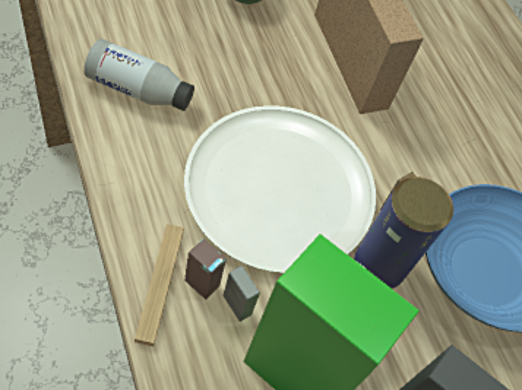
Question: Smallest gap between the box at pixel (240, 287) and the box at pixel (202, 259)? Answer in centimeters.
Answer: ~0.9 cm

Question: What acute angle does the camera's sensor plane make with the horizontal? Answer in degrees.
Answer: ~31°

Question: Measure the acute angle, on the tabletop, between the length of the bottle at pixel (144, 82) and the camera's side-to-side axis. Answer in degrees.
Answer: ~23°

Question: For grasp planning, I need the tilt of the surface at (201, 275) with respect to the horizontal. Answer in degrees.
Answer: ~89°

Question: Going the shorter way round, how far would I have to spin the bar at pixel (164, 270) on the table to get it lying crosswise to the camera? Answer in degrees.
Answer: ~80°

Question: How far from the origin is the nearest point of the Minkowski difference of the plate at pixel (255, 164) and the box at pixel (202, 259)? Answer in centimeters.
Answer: ~2.3 cm

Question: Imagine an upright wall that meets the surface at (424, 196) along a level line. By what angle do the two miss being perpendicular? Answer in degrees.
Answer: ~0°

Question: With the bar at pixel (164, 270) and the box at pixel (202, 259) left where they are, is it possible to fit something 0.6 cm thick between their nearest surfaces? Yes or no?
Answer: yes

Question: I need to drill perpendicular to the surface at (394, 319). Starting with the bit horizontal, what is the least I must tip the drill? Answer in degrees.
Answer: ~90°

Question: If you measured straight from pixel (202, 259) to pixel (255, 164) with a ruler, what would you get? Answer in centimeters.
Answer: ~16.5 cm

